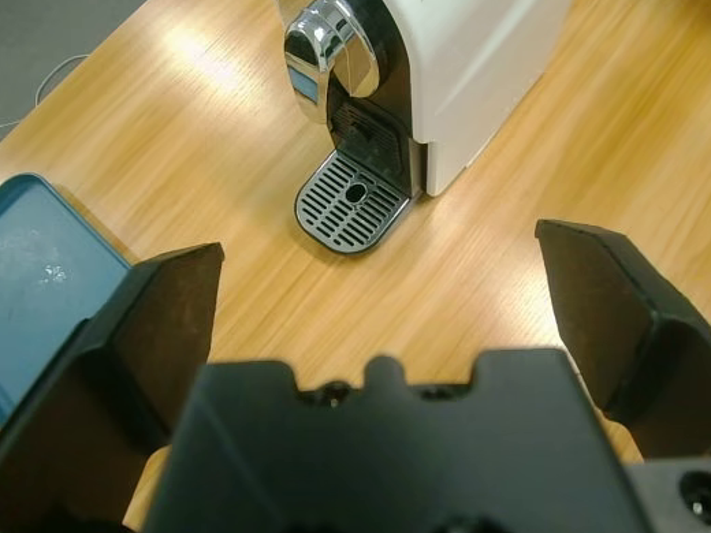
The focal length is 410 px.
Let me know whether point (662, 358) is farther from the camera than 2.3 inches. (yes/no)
yes
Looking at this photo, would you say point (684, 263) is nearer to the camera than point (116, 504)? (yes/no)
no
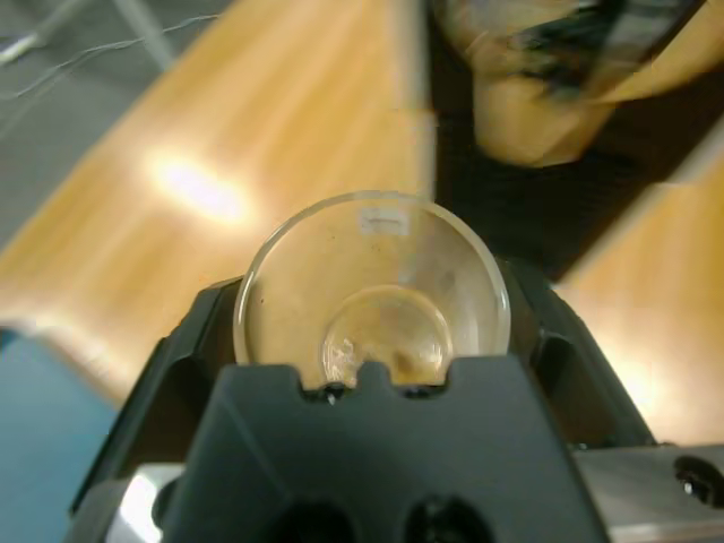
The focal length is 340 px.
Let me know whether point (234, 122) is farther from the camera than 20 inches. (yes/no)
no
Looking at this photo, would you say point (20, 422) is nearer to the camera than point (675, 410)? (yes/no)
no
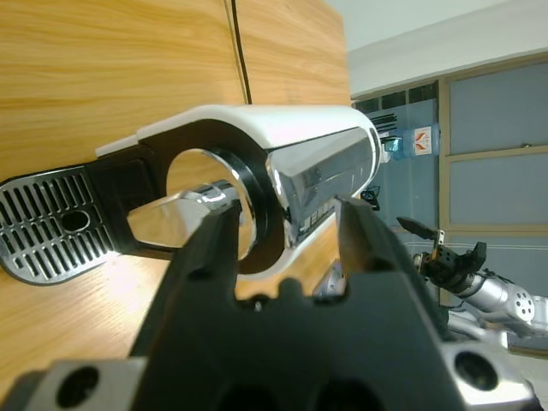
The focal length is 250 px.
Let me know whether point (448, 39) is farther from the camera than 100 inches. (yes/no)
no
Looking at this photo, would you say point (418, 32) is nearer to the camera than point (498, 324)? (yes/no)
no
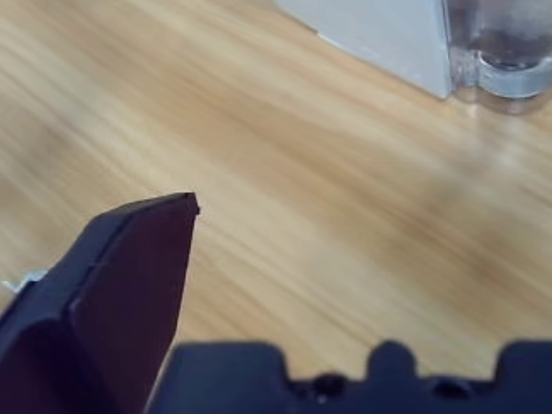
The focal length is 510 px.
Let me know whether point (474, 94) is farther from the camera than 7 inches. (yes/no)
yes
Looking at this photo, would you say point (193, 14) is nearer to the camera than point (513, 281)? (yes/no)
no
